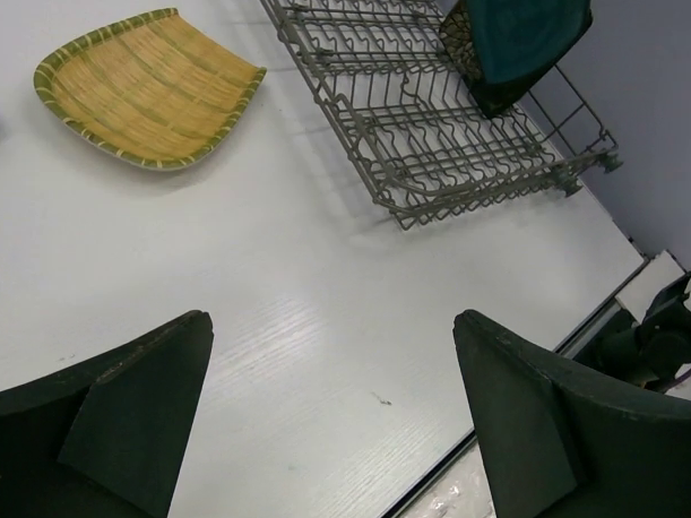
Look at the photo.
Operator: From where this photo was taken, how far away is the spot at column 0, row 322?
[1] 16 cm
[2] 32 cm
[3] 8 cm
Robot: 2
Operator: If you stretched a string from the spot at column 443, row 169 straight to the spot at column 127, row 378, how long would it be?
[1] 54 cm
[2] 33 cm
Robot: 1
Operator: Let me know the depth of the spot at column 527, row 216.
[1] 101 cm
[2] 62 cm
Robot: 2
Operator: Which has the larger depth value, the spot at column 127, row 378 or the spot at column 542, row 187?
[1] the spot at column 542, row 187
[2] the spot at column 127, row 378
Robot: 1
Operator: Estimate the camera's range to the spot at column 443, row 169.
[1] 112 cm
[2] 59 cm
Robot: 2
